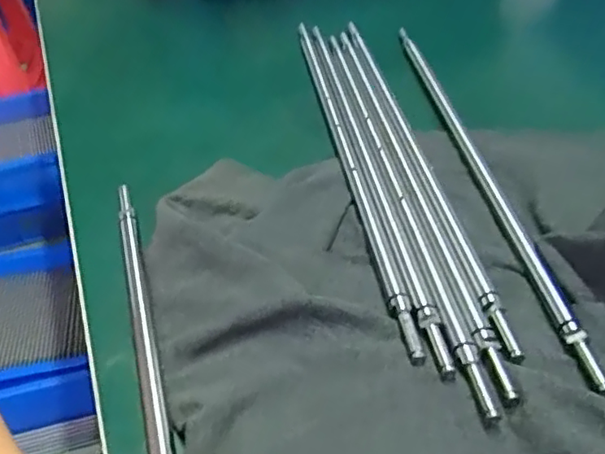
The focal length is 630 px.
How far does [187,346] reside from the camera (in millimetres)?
220

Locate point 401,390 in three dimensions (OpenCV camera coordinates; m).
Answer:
(0.032, 0.053, 0.205)

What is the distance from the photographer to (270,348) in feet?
0.716

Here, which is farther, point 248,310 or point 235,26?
point 235,26

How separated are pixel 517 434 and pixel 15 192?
1247 mm

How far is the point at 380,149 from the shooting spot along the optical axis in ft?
0.985

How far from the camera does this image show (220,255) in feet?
0.768

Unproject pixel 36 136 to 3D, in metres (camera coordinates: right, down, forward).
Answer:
(-0.546, -0.186, 1.286)

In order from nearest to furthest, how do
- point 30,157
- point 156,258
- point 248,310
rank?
point 248,310, point 156,258, point 30,157

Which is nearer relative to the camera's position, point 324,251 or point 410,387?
point 410,387

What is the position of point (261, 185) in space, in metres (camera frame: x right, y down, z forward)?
(-0.019, -0.019, 0.288)

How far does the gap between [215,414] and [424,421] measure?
0.065 m

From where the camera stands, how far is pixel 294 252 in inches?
9.56

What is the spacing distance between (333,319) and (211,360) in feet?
0.147

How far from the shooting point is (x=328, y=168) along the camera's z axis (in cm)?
29.6

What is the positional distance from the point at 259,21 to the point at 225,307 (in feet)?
0.917

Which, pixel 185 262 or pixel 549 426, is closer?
pixel 549 426

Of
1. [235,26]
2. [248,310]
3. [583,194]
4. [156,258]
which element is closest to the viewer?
[248,310]

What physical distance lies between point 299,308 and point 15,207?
117.6 centimetres

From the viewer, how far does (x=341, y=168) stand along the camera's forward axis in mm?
297

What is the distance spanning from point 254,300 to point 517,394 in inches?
3.62

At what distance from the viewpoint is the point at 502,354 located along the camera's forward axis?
211 millimetres

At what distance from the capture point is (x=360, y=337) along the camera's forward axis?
0.220 metres
